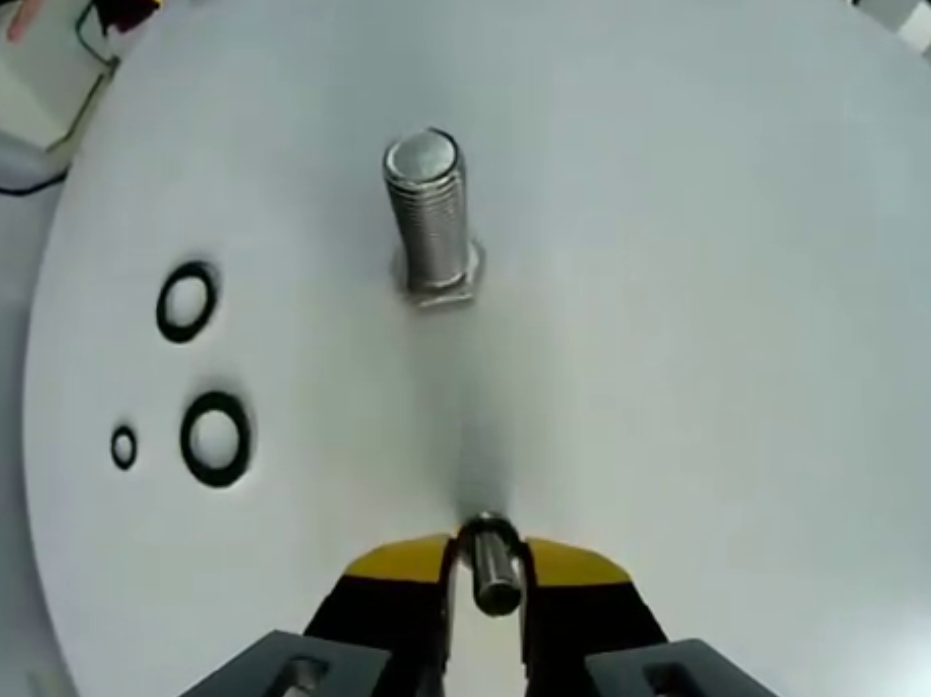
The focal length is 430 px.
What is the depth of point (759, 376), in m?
0.146
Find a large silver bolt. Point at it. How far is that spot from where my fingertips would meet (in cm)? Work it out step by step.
Where the fingertips would meet: pixel (483, 549), depth ≈ 12.5 cm
Large silver bolt: pixel (427, 218), depth ≈ 10.0 cm
Forward = object depth − fingertip depth = 10.0 − 12.5 = -2.5 cm
Right of the fingertips ≈ -1.4 cm
Down from the fingertips ≈ -9.4 cm
Distance = √(forward² + right² + down²) = √((-2.5)² + (-1.4)² + (-9.4)²) = 9.8 cm
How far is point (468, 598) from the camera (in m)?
0.128
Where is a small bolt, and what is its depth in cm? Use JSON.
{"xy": [494, 567], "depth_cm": 10.4}
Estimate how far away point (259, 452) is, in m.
0.138
